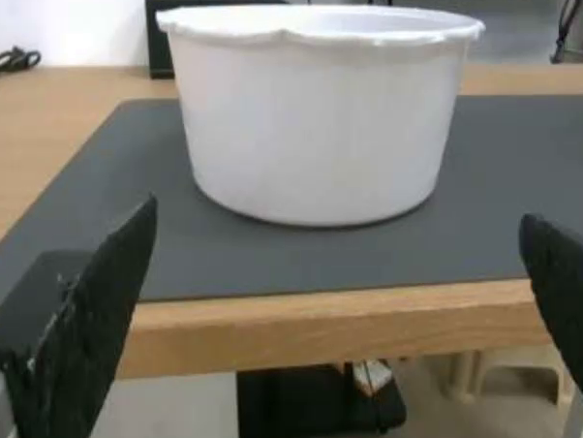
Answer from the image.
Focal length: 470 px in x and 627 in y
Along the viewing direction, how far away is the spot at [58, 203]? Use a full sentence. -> Looking through the camera, the spot at [58, 203] is about 34.9 cm away.
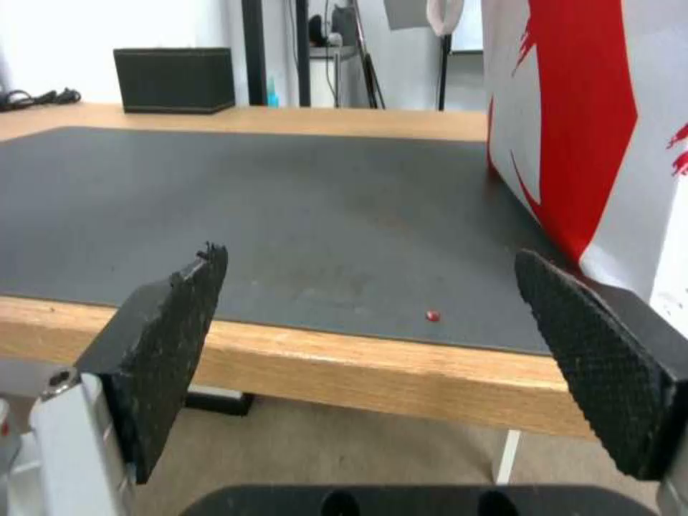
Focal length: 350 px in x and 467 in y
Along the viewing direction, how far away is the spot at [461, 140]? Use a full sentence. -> Looking through the camera, the spot at [461, 140] is about 53.4 cm away.
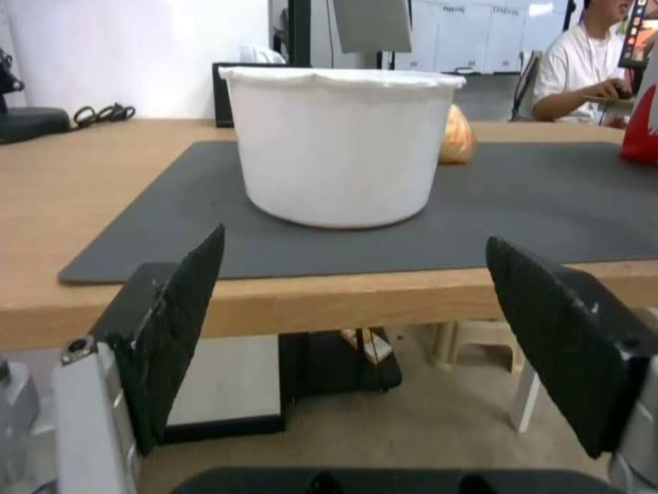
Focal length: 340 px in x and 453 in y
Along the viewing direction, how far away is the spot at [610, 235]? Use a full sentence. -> Looking through the camera, the spot at [610, 235] is about 32.0 cm away.
